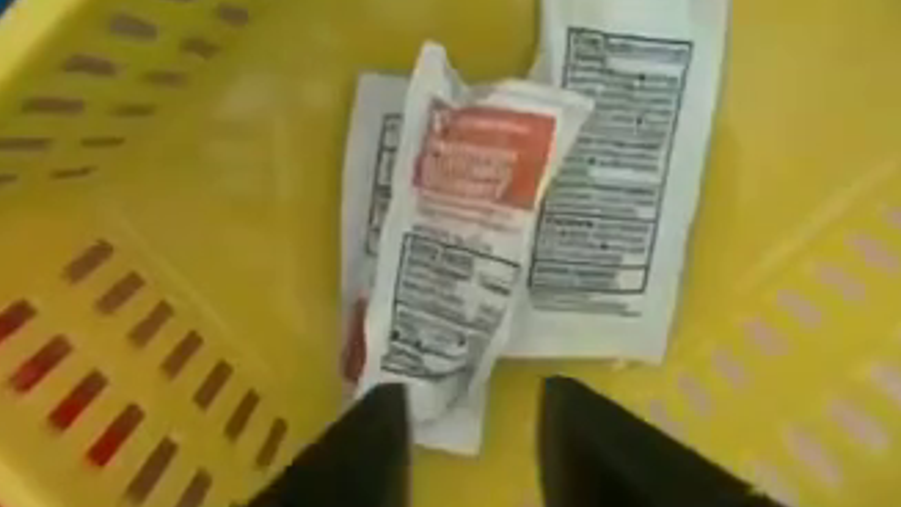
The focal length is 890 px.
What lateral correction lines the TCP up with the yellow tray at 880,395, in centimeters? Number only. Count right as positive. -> +5.6
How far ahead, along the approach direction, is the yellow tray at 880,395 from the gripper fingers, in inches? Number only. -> 0.3
